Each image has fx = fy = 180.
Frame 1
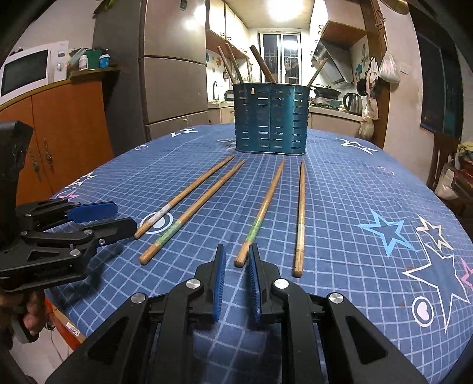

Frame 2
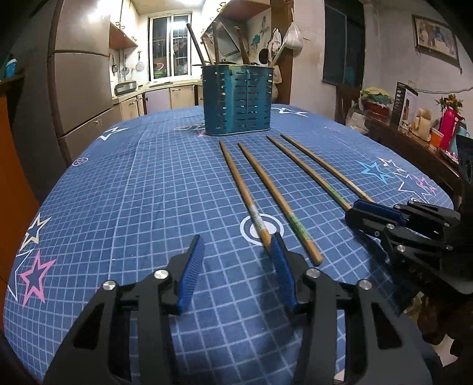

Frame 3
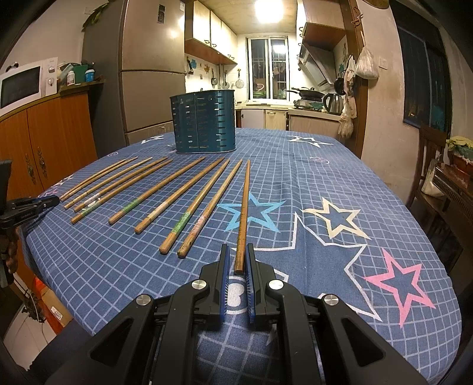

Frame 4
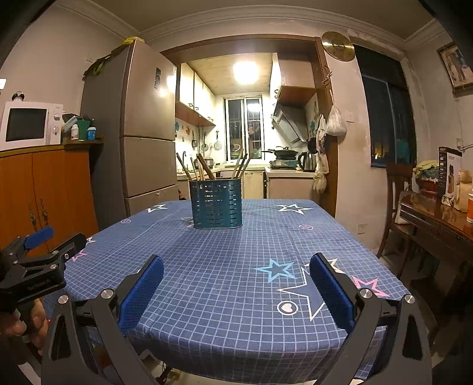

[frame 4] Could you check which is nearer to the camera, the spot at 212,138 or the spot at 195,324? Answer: The spot at 195,324
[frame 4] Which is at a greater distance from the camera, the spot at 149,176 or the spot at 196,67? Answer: The spot at 196,67
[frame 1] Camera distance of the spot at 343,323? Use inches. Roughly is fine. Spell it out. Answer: Two inches
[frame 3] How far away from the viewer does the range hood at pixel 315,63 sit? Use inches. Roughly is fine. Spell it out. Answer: Sixty-three inches
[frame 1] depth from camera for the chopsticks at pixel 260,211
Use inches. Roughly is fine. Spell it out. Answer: Seven inches
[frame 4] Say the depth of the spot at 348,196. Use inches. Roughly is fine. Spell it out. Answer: Fifty-three inches
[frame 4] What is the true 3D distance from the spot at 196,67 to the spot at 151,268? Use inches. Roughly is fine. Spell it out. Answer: One hundred ten inches
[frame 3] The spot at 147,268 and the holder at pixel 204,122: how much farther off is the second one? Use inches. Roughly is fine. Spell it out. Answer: Nine inches
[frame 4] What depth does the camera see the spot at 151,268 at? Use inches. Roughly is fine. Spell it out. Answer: Four inches
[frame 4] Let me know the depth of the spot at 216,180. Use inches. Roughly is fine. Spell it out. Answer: Nineteen inches
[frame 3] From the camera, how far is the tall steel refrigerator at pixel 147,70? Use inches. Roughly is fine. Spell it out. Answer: Thirty inches
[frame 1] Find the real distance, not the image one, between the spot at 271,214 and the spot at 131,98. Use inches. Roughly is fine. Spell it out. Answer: Thirty-six inches
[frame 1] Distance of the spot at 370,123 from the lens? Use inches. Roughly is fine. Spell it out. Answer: Thirty-nine inches
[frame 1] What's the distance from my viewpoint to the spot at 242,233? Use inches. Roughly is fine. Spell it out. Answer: Six inches
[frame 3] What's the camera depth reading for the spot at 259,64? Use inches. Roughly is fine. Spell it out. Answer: One hundred seven inches
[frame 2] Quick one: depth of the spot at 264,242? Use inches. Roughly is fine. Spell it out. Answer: Five inches
